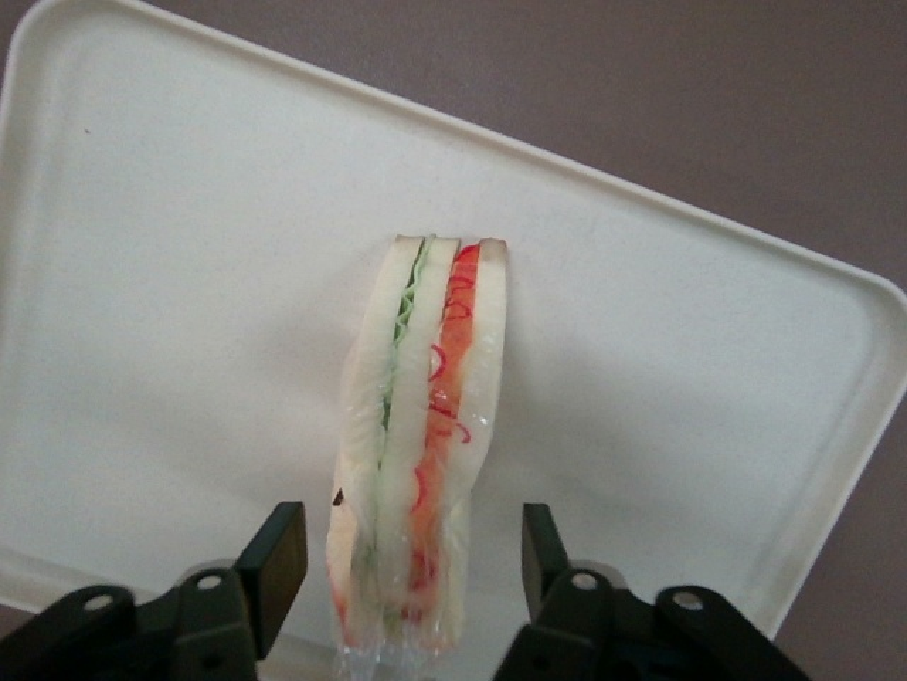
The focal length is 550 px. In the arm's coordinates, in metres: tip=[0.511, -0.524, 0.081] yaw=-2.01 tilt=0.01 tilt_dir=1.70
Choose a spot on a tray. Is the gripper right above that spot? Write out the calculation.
Tray: at (170, 284)
Going straight down, the gripper lands at: (420, 503)
Error right in the picture ~ -0.108 m
Error up in the picture ~ 0.068 m
Picture right, in the arm's axes = (cos(yaw), sin(yaw)) = (cos(-2.01), sin(-2.01)) = (-0.425, -0.905)
Picture up, in the arm's axes = (-sin(yaw), cos(yaw)) = (0.905, -0.425)
Move = error right * picture right + error up * picture up = -0.108 * (-0.425, -0.905) + 0.068 * (0.905, -0.425) = (0.107, 0.069) m
New position = tip + move = (0.511, -0.524) + (0.107, 0.069) = (0.618, -0.455) m
Length of the move = sqrt(0.107**2 + 0.069**2) = 0.127 m
Lined up (within 0.02 m)? 0.127 >= 0.02, so no
